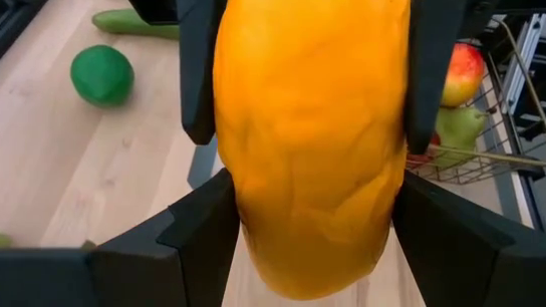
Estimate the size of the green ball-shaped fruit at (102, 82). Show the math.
True size ≈ 7.4 cm
Endpoints: (102, 45), (102, 106)
Size in the image = 106 - 45 = 61 px
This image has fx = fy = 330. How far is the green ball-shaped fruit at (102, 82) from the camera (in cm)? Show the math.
Distance from the camera = focal length · true size / size in the image = 330 · 7.4 / 61 = 40.0 cm
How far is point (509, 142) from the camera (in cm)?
47.1
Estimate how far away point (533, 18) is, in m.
0.473
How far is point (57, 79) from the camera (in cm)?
42.2
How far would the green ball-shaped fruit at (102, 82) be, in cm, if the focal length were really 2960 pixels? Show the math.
Distance from the camera = focal length · true size / size in the image = 2960 · 7.4 / 61 = 359.1 cm
